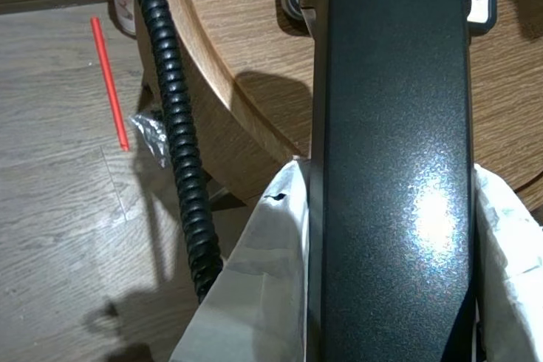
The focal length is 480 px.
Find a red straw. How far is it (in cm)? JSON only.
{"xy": [96, 23], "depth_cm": 83.0}
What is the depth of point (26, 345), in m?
0.73
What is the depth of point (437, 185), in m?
0.10
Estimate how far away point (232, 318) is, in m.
0.07
